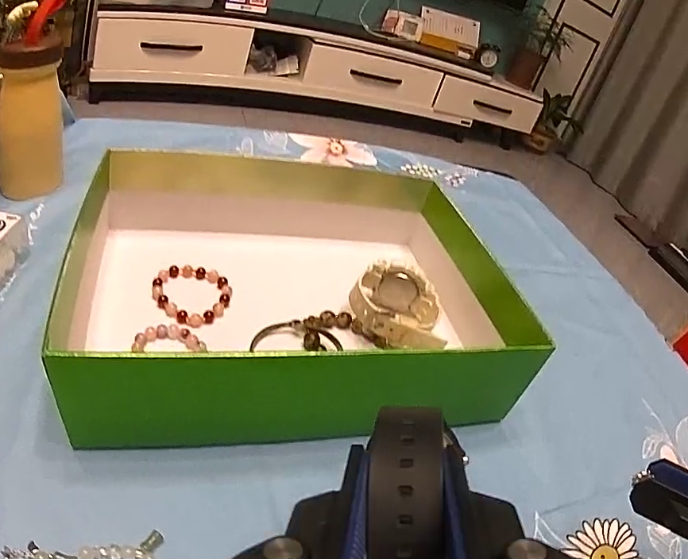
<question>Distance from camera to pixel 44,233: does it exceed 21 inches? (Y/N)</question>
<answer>N</answer>
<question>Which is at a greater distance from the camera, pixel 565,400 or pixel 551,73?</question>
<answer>pixel 551,73</answer>
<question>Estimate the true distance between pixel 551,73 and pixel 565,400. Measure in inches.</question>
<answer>around 103.1 inches</answer>
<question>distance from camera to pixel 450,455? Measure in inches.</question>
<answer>around 4.4 inches</answer>
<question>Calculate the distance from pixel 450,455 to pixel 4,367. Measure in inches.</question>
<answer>around 10.6 inches</answer>
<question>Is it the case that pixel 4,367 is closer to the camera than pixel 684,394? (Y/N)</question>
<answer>Y</answer>
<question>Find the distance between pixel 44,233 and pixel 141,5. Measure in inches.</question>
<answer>around 61.9 inches</answer>
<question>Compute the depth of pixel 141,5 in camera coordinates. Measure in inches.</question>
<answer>around 58.0 inches</answer>
